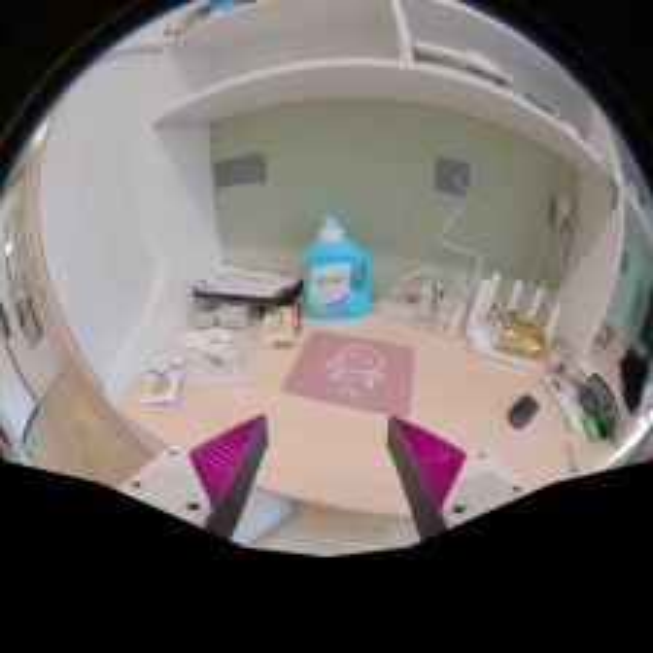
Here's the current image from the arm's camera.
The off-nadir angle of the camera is 53°.
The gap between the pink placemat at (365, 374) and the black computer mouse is 22.7 centimeters.
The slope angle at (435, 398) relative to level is 0°.
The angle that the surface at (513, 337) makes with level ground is 51°.
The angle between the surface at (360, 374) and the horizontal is 1°.
